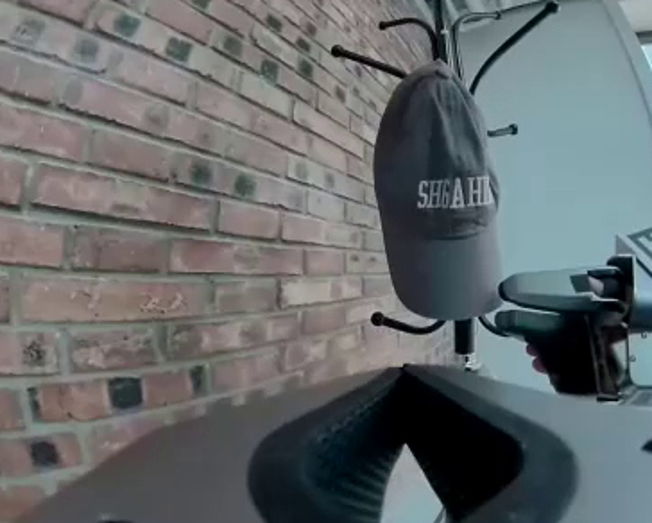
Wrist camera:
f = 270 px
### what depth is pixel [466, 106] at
Pixel [466, 106] lies at roughly 20.5 cm from the camera.

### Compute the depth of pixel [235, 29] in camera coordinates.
Looking through the camera, pixel [235, 29] is about 40.0 cm away.

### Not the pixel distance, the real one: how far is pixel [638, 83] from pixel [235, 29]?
A straight line from pixel [638, 83] to pixel [235, 29] would be 172.4 cm long.

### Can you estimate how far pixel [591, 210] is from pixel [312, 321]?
Between pixel [312, 321] and pixel [591, 210], the distance is 127.5 cm.

